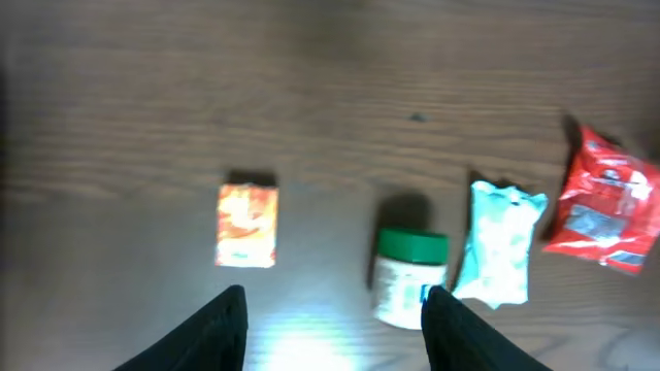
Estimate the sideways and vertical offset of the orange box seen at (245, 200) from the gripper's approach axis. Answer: The sideways and vertical offset from the gripper's axis to the orange box seen at (245, 200) is 79 mm left and 75 mm down.
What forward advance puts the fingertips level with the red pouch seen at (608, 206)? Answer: 236 mm more.
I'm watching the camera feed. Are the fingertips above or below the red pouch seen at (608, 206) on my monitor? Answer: In the shot, the fingertips are below the red pouch seen at (608, 206).
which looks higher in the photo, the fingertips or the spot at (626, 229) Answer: In the photo, the spot at (626, 229) appears higher than the fingertips.
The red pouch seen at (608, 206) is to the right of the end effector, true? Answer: yep
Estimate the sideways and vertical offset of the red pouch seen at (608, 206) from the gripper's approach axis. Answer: In the gripper's own frame, pointing the fingers straight at the red pouch seen at (608, 206) calls for a shift of 293 mm right and 102 mm down.
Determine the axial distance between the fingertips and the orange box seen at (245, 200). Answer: 199 mm from the fingertips.
